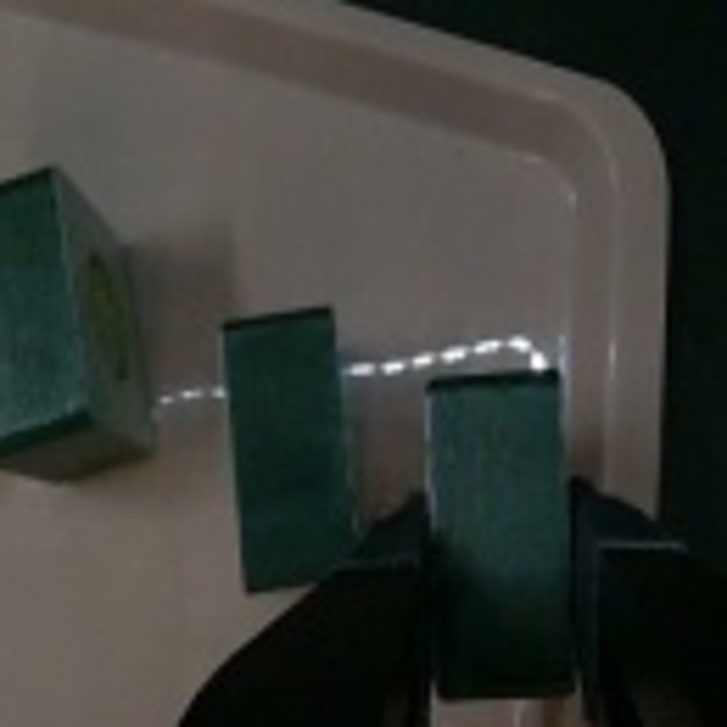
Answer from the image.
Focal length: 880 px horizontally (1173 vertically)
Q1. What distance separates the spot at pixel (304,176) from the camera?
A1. ~19.5 cm.

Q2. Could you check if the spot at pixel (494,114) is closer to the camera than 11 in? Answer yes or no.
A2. Yes.

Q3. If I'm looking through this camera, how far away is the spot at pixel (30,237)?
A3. ~15.6 cm.

